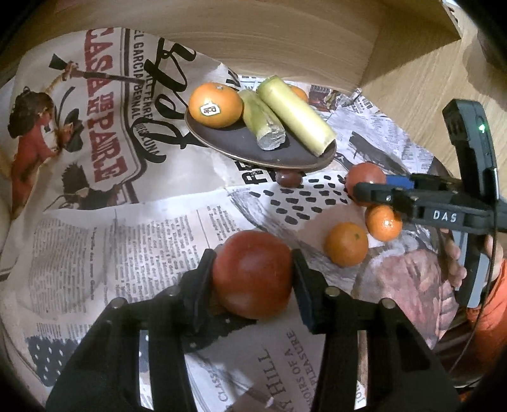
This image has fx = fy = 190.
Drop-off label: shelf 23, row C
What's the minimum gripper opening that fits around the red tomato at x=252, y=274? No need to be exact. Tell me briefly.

A grasp on the red tomato at x=252, y=274 requires a jaw opening of about 4 cm.

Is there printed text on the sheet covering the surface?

Yes, there is.

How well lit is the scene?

Fairly well lit, with soft shadows.

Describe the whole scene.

A black gripper in the foreground reaches around a round red item on a surface covered with newspaper-style print. Behind it, a dark plate holds pale green stalk pieces and orange fruit, with more round red and orange items nearby. At the right, a hand holds another black gripper device, and light wood panels stand at the back.

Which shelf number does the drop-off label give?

The label gives shelf 23.

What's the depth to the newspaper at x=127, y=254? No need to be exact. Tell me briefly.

Measured from the camera, the newspaper at x=127, y=254 is 11 cm away.

